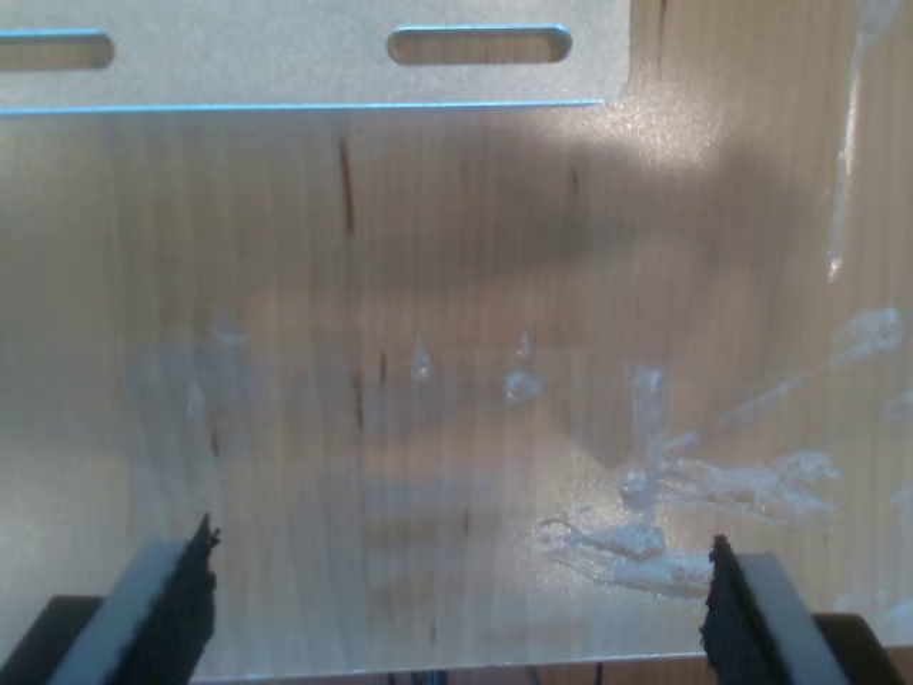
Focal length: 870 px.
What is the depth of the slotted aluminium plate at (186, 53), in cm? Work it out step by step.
Physical size ≈ 8.8 cm
Opposite edges: (114, 56), (628, 56)
Size in pixels = 628 − 114 = 514 px
Depth = focal length × physical size / size in pixels = 870 × 8.8 / 514 = 14.9 cm
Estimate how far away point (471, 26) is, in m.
0.151
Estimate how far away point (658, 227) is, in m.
0.165
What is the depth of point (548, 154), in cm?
16.1
